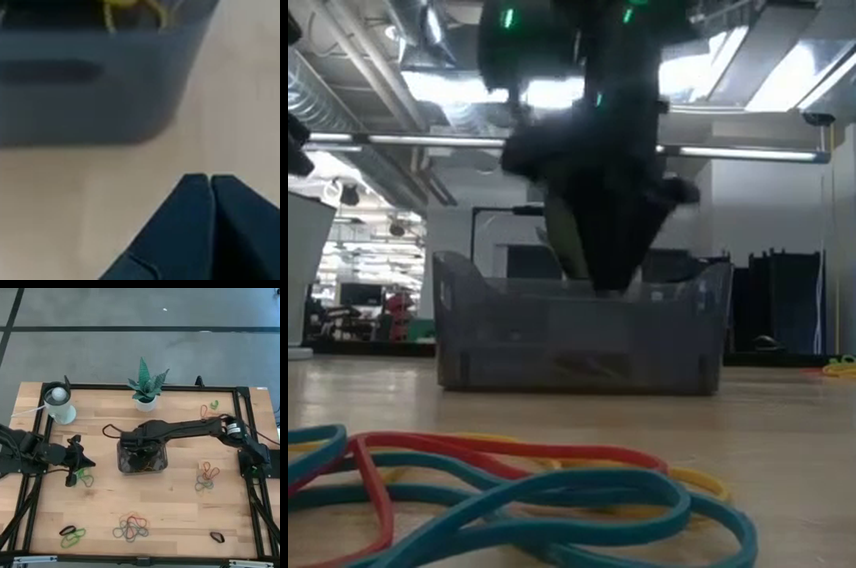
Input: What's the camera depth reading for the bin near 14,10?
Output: 296 mm
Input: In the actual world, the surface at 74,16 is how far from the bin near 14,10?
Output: 29 mm
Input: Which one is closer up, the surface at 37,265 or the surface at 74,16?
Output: The surface at 37,265
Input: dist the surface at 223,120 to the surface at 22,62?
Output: 104 mm
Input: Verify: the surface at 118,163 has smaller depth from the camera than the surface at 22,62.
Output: No
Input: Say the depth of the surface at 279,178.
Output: 262 mm
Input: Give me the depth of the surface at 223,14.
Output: 307 mm
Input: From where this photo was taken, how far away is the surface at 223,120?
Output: 275 mm
